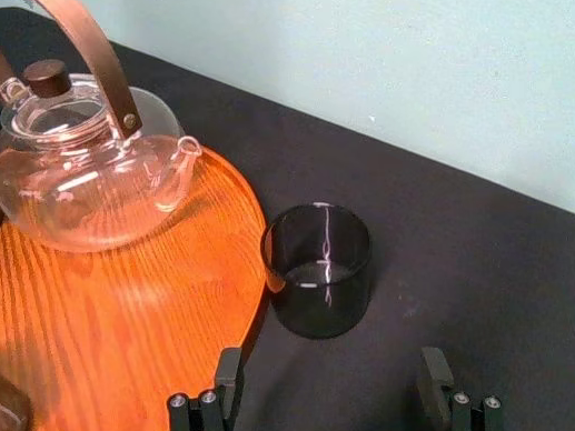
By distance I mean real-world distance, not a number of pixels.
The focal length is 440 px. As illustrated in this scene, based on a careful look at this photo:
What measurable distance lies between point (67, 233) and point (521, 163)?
34.7 centimetres

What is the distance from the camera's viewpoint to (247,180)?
39.6 cm

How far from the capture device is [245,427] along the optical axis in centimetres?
24.1

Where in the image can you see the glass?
[316,271]

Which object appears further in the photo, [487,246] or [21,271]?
[21,271]

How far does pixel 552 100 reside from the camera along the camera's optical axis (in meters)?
0.298

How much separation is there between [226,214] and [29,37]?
1.761ft

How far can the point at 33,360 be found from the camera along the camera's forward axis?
0.925 feet

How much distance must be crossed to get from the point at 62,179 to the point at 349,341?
216 millimetres

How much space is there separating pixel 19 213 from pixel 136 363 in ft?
0.454

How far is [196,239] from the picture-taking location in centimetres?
34.1

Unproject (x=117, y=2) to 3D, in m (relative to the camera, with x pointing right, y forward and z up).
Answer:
(-0.221, 0.593, 0.278)

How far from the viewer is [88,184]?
302 mm

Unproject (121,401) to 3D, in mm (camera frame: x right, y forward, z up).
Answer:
(-96, 255, -108)

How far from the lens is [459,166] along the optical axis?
0.383 m

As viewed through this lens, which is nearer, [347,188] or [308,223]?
[308,223]

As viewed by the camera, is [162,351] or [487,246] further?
[487,246]

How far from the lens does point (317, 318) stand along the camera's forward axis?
0.256 m
